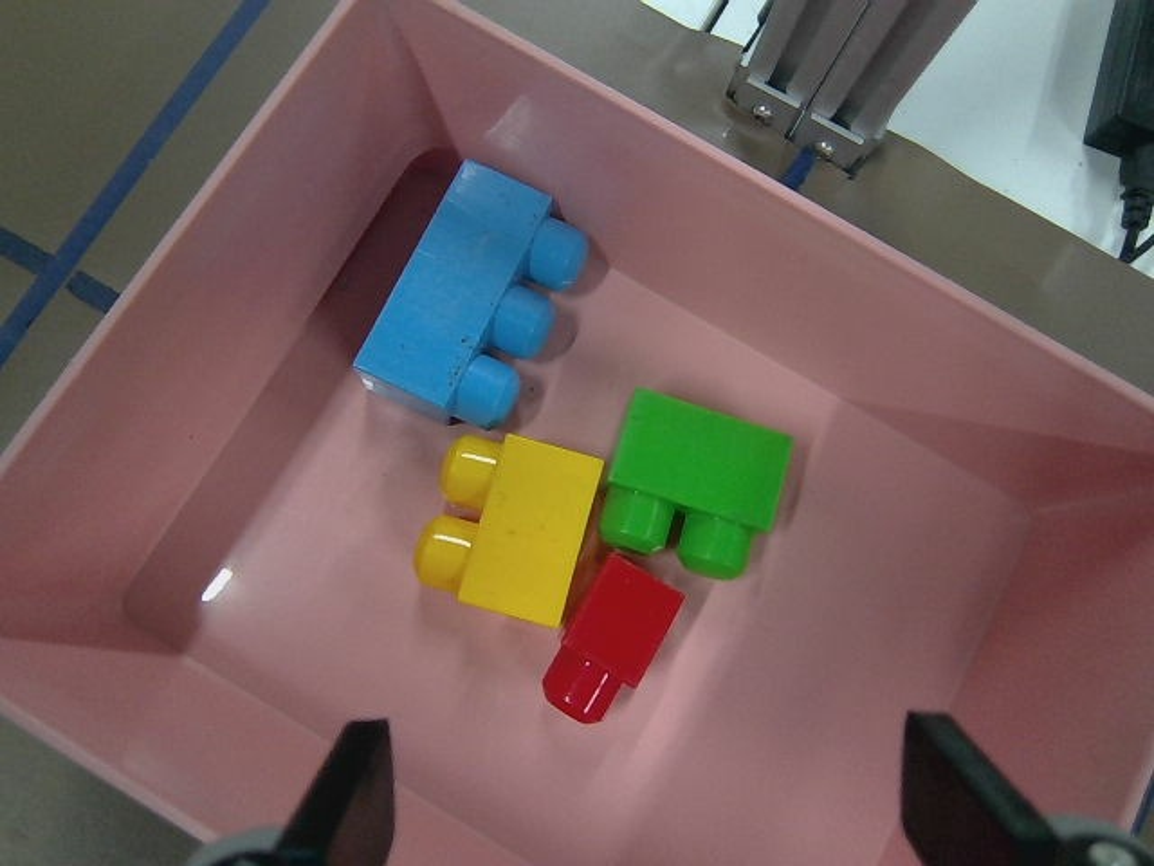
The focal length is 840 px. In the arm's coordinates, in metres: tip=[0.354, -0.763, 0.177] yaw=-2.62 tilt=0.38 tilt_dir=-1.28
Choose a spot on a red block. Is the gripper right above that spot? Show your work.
Red block: at (610, 641)
Spot straight below the gripper: (582, 698)
Error right in the picture ≈ 0.010 m
Error up in the picture ≈ 0.019 m
Picture right, in the arm's axes = (cos(yaw), sin(yaw)) = (cos(-2.62), sin(-2.62)) = (-0.867, -0.498)
Picture up, in the arm's axes = (-sin(yaw), cos(yaw)) = (0.498, -0.867)
Move = error right × picture right + error up × picture up = 0.010 × (-0.867, -0.498) + 0.019 × (0.498, -0.867) = (0.001, -0.021) m
Target = tip + move = (0.354, -0.763) + (0.001, -0.021) = (0.355, -0.784) m
Length of the move = √(0.001² + (-0.021)²) = 0.021 m
Lined up (within 0.02 m)? 0.021 ≥ 0.02, so no
